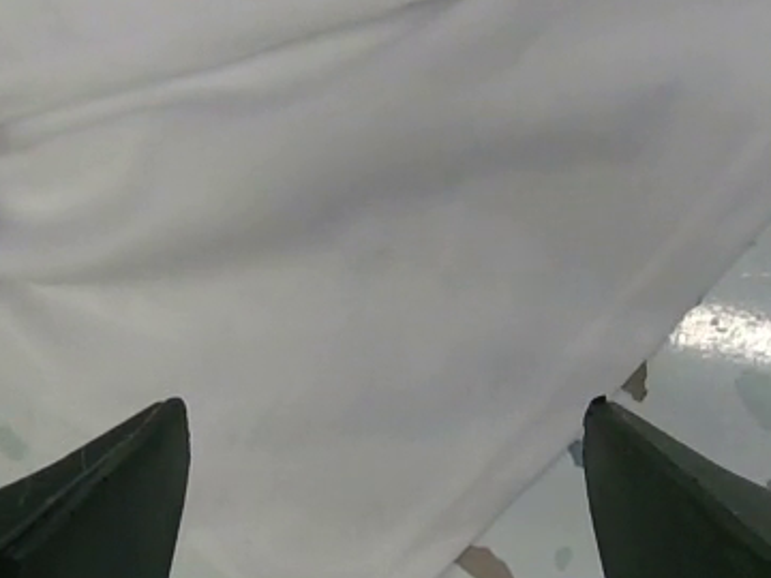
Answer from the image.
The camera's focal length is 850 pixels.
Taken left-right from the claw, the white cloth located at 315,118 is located 0.021 meters left.
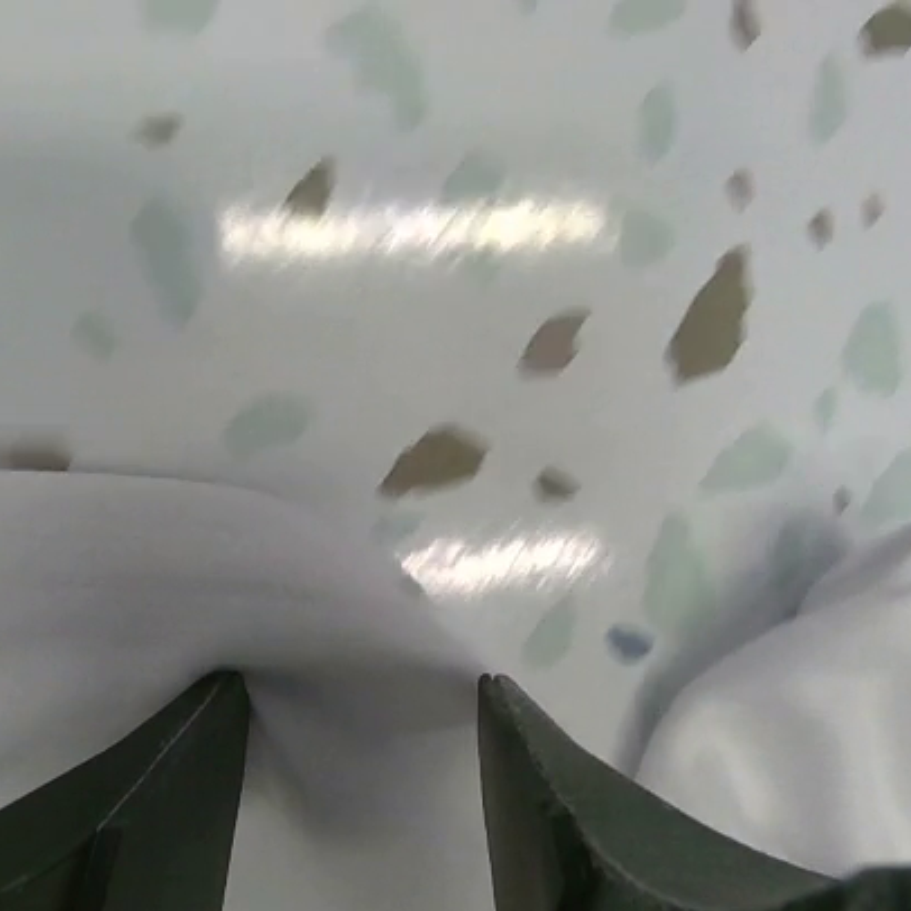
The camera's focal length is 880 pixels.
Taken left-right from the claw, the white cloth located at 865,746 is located 0.109 meters right.
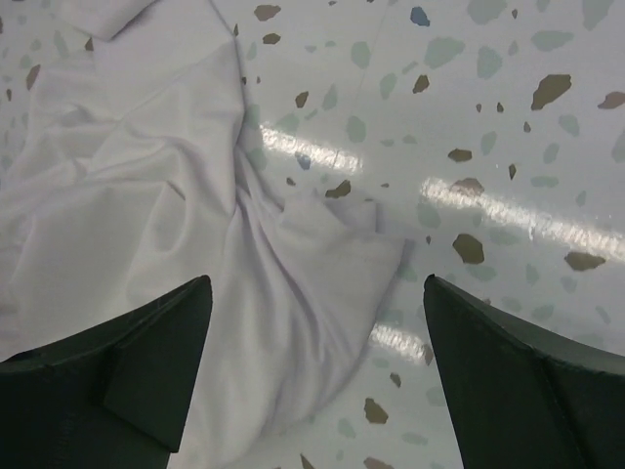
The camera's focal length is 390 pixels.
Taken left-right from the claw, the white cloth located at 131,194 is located 0.159 meters left.
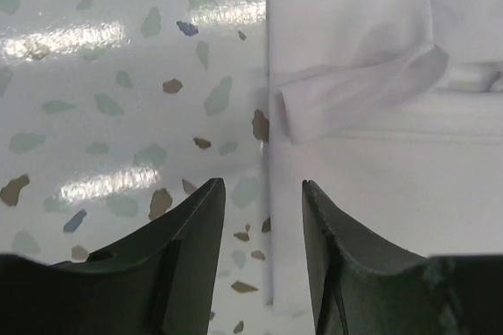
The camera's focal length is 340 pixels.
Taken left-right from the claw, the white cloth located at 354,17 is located 0.051 meters right.
